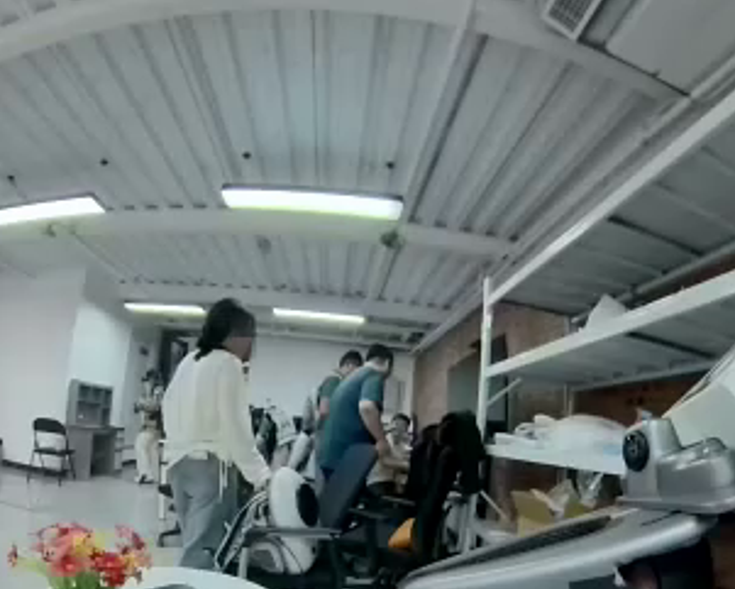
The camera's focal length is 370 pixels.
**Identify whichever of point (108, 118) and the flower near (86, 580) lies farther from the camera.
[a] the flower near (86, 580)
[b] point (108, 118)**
b

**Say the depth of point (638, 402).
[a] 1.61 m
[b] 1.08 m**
a

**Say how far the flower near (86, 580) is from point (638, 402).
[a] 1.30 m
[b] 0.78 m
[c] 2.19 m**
c

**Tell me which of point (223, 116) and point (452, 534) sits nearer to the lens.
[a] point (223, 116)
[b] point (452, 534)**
b

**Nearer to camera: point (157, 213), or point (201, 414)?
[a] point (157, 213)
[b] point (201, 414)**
b

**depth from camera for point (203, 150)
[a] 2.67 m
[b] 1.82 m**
a

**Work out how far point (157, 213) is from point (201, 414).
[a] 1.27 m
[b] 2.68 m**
b

